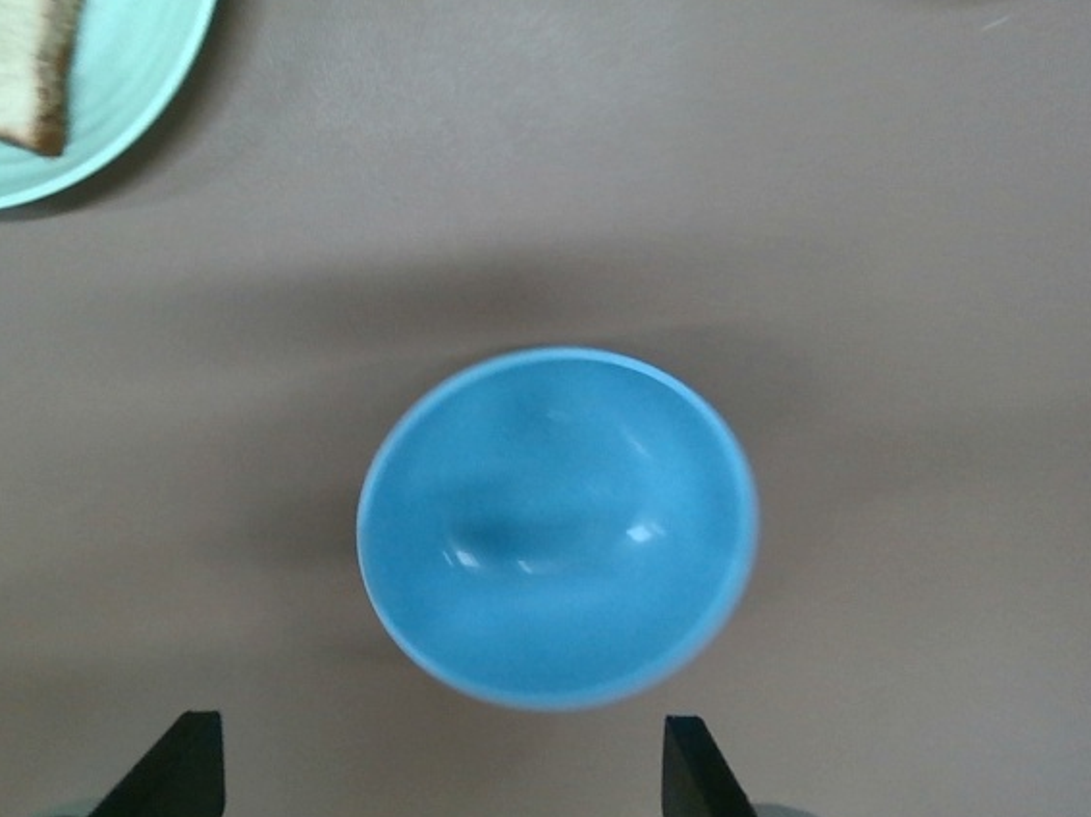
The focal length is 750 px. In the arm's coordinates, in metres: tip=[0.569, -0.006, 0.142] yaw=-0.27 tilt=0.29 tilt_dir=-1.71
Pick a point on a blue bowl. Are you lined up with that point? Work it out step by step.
Blue bowl: at (558, 507)
Where the gripper would land: (451, 494)
Offset right in the picture ≈ 0.040 m
Offset up in the picture ≈ -0.011 m
Picture right, in the arm's axes = (cos(yaw), sin(yaw)) = (cos(-0.27), sin(-0.27)) = (0.964, -0.267)
Picture up, in the arm's axes = (-sin(yaw), cos(yaw)) = (0.267, 0.964)
Move = offset right × picture right + offset up × picture up = 0.040 × (0.964, -0.267) + (-0.011) × (0.267, 0.964) = (0.036, -0.021) m
Target = tip + move = (0.569, -0.006) + (0.036, -0.021) = (0.605, -0.027) m
Length of the move = √(0.036² + (-0.021)²) = 0.042 m
Lined up (within 0.02 m)? 0.042 ≥ 0.02, so no
